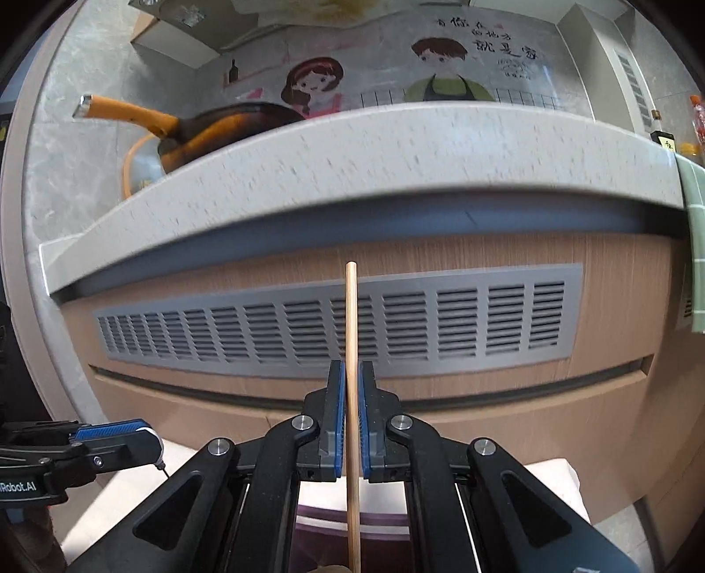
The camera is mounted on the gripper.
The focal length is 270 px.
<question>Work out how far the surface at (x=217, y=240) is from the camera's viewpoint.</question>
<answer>~7.9 in</answer>
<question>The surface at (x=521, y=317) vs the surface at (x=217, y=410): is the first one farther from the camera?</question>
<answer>no</answer>
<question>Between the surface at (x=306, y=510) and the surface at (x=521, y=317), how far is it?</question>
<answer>~7.9 in</answer>
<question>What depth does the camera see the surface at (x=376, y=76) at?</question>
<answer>~22.8 in</answer>
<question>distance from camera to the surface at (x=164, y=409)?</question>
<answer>~11.7 in</answer>
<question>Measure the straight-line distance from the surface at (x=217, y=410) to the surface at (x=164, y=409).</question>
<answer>~4.6 in</answer>
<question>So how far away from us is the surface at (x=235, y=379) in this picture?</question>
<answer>~9.5 in</answer>
